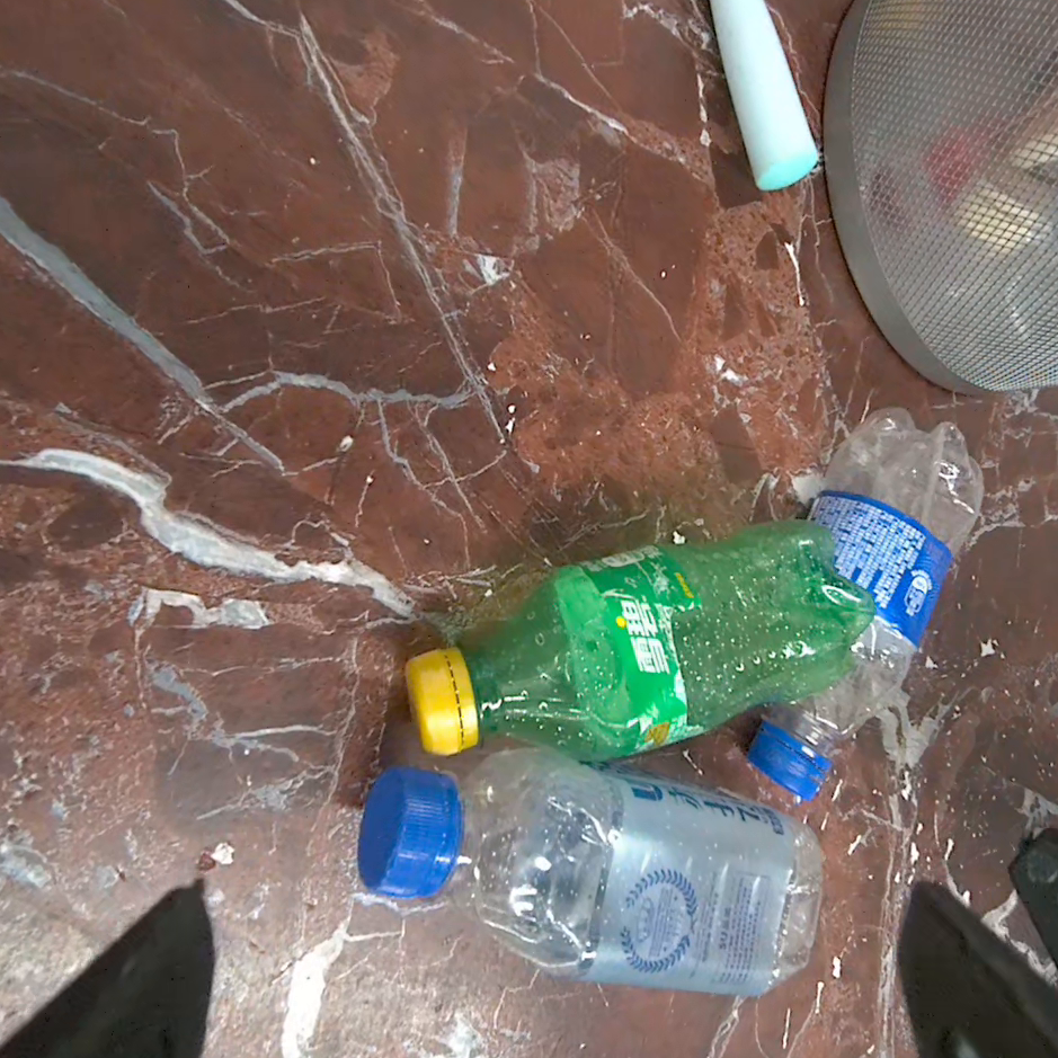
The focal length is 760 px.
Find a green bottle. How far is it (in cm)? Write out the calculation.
Position in the image: (660, 637)
Edges: (413, 713), (857, 586)
Size in pixels = √((857 - 413)² + (713 - 586)²) = 462 px
Actual size ≈ 15.6 cm
Depth = focal length × actual size / size in pixels = 760 × 15.6 / 462 = 25.7 cm
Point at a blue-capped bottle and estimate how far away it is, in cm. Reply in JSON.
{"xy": [645, 881], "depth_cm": 22.9}
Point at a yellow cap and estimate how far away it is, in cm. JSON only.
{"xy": [442, 698], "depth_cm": 22.7}
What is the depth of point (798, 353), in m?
0.35
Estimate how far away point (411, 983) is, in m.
0.25
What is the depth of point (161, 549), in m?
0.22
